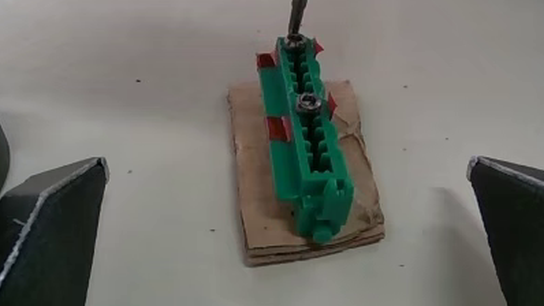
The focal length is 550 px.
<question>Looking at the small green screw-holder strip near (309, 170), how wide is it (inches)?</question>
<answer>Just about 0.5 in.</answer>
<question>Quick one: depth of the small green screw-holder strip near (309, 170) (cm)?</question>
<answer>Somewhere near 9.6 cm.</answer>
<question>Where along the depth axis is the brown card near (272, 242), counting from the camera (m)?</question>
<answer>I'd estimate 0.099 m.</answer>
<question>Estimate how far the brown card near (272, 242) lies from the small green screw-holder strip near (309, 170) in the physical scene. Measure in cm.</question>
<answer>Close to 1.5 cm.</answer>
